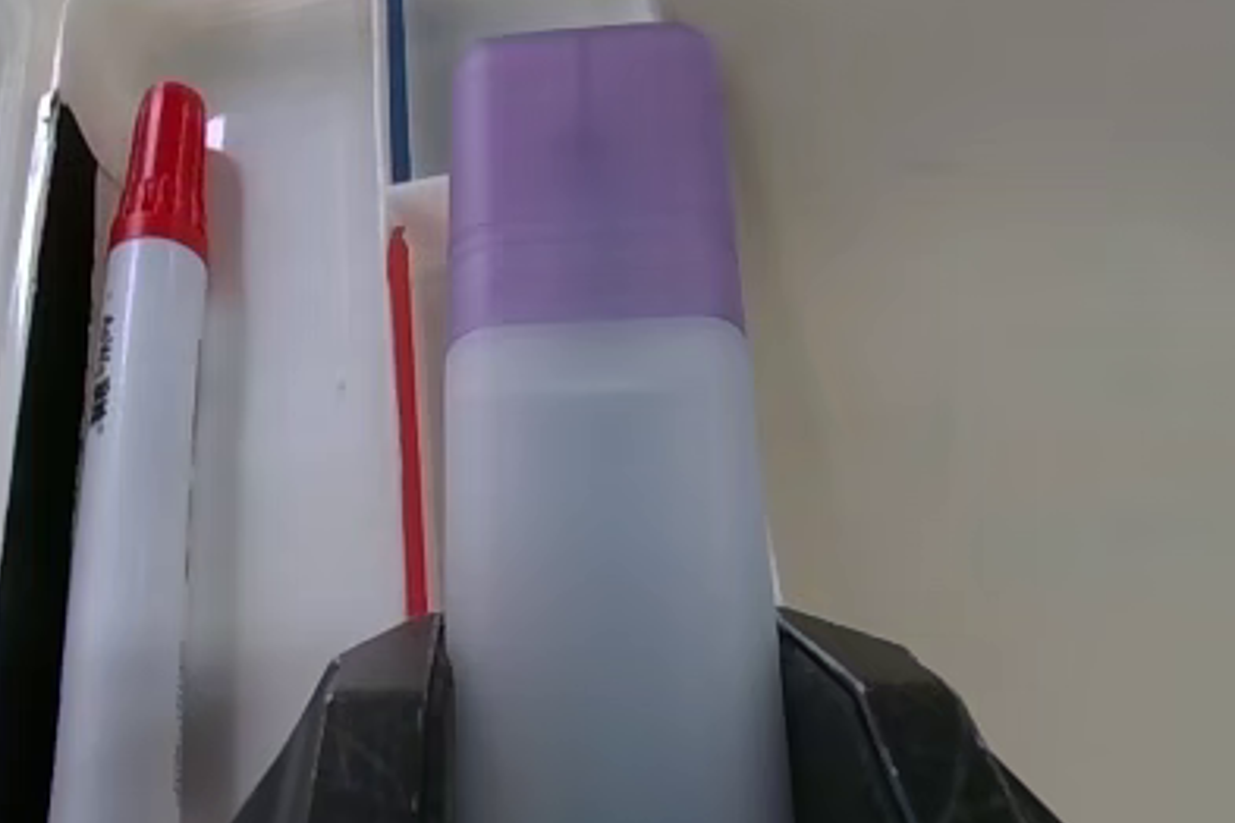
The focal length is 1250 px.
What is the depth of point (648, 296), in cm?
10.1
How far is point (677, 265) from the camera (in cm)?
10.2
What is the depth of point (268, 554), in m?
0.152
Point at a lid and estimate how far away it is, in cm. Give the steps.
Location: (589, 212)
Edges: (455, 182), (731, 173)
Size in pixels = √((731 - 455)² + (182 - 173)²) = 276 px
Actual size ≈ 2.4 cm
Depth = focal length · actual size / size in pixels = 1250 · 2.4 / 276 = 10.9 cm
